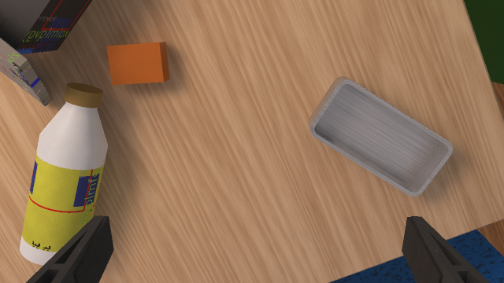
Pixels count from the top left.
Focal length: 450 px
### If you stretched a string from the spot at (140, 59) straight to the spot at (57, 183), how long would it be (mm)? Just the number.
127

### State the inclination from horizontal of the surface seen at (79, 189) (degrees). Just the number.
44

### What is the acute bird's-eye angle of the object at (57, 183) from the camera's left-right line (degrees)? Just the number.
74

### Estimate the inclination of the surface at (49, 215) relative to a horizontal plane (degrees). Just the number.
4

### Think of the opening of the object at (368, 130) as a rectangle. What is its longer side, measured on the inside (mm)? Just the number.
108

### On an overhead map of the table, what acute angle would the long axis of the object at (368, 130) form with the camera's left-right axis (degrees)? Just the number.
31

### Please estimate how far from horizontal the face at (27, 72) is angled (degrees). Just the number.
90

